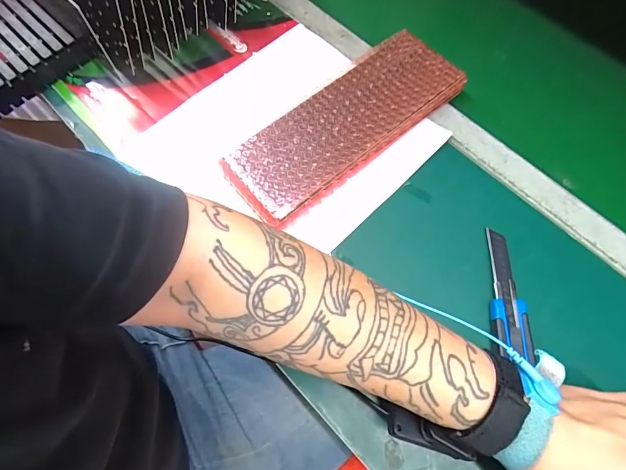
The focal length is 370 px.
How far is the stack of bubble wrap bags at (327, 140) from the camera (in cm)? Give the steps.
Endpoints: (243, 199), (441, 56)
Real span ≈ 27.3 cm
Span in the image = √((441 − 243)² + (199 − 56)²) = 244 px
Depth = focal length × real span ÷ span in the image = 370 × 27.3 ÷ 244 = 41.4 cm
